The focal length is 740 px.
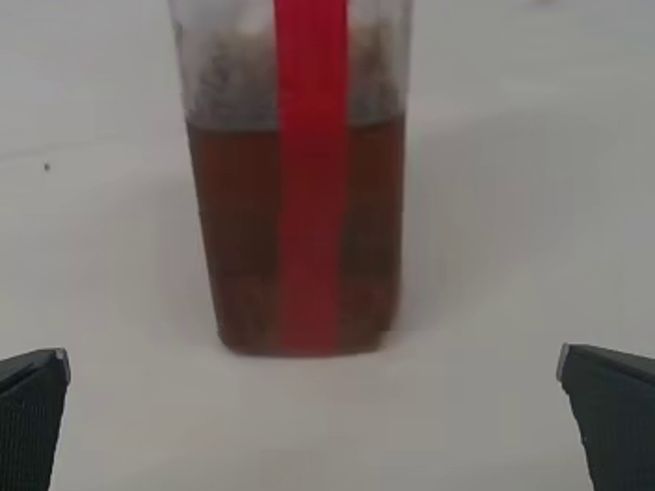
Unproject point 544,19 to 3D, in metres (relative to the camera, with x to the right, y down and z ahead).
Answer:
(0.090, -0.094, 0.325)

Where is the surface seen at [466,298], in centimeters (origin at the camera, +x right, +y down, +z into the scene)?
(3.6, 1.4, 19.4)

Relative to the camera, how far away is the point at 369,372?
17.6cm

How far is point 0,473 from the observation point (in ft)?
0.240

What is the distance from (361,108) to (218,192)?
0.035 metres

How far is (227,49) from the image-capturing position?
144 millimetres

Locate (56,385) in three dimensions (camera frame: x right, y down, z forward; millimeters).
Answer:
(-36, 19, 96)

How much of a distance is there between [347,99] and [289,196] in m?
0.024

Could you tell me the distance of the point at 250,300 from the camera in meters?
0.172

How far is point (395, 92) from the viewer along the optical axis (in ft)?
0.512

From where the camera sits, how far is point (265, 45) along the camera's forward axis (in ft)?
0.470

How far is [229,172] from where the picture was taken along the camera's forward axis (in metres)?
0.157

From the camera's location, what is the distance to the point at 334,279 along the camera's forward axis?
16.9cm

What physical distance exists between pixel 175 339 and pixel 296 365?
3.2cm

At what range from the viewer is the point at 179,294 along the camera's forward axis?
198 mm
